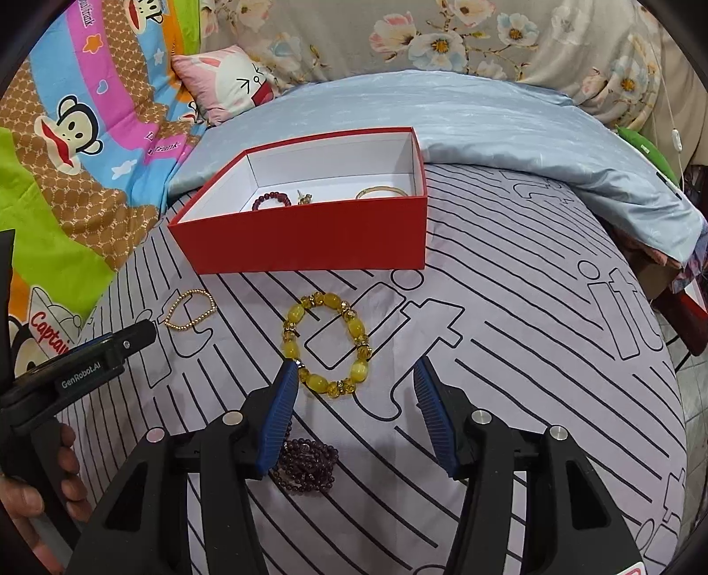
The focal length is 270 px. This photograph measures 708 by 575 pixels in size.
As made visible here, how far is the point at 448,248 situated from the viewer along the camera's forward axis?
8.80 inches

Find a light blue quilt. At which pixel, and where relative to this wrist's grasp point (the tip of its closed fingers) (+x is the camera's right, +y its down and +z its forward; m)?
(465, 120), offset (0.197, -0.356, 0.260)

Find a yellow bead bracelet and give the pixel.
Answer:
(328, 345)

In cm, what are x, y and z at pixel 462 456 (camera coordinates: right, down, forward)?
(3.0, 4.4, 6.3)

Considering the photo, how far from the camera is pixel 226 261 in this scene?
0.759 ft

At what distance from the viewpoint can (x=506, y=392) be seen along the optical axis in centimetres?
14.0

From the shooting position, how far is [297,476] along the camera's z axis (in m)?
0.123

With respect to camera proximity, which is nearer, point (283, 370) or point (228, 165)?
point (283, 370)

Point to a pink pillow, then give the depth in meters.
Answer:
(230, 84), 0.650 meters

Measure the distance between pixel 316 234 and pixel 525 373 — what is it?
0.174 metres

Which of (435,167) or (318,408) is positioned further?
(435,167)

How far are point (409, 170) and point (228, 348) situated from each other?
11.45 inches

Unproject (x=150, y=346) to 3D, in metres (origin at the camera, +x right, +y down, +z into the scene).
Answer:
(-0.190, 0.045, 0.200)

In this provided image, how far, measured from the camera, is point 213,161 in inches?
15.89

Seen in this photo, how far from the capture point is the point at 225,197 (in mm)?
291

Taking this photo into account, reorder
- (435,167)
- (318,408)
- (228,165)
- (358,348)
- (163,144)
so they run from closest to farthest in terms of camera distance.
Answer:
(318,408), (358,348), (228,165), (435,167), (163,144)

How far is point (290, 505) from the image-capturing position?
11.8 centimetres

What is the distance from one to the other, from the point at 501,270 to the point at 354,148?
0.229 meters

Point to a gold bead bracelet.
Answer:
(190,310)

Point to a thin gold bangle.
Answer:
(383,191)

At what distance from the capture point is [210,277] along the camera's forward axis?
9.73 inches

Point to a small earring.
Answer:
(303, 198)

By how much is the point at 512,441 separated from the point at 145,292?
35.2 centimetres
